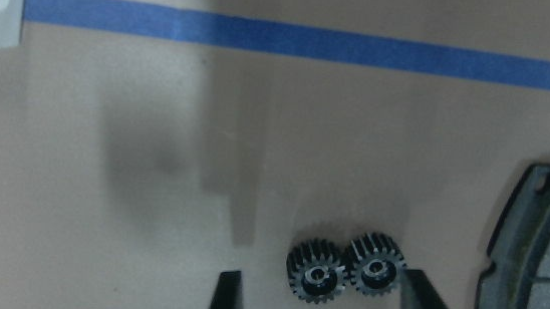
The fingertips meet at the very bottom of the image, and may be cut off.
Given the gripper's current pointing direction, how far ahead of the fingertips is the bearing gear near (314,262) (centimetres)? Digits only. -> 0.8
